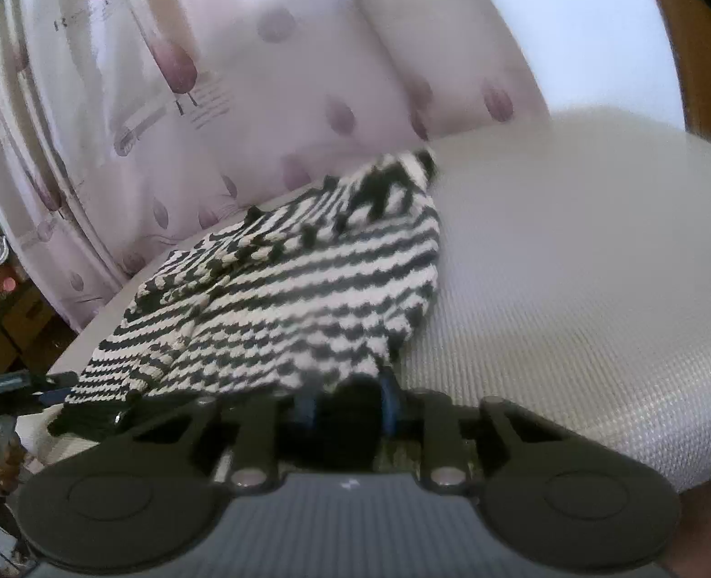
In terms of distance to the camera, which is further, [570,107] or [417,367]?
[570,107]

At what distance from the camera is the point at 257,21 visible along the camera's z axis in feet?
1.533

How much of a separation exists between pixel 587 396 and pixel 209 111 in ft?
2.392

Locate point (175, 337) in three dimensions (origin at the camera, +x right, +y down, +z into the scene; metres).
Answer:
(-0.171, 0.045, 0.289)

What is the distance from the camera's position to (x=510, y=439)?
6.4 centimetres

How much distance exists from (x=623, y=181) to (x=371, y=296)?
10.01 inches

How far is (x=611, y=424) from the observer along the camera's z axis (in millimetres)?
93

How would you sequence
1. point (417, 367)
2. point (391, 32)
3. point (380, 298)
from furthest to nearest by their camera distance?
point (391, 32) → point (380, 298) → point (417, 367)

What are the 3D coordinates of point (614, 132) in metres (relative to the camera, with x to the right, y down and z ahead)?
(0.355, -0.219, 0.326)

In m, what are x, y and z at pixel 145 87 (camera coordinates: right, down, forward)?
(-0.467, -0.452, 0.549)

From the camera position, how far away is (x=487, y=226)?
247 millimetres

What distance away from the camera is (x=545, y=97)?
19.00 inches

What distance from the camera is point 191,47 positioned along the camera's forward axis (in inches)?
18.57

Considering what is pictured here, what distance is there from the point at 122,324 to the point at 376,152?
532 millimetres

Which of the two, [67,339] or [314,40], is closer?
[314,40]

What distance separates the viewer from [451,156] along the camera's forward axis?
0.448 metres

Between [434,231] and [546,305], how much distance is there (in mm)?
117

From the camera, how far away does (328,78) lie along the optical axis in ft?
1.752

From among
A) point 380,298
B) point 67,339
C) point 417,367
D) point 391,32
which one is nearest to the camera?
point 417,367

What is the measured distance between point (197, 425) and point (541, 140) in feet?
1.586

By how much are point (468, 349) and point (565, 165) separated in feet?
0.866

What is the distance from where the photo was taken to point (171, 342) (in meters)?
0.284

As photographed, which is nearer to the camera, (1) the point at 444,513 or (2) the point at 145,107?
(1) the point at 444,513
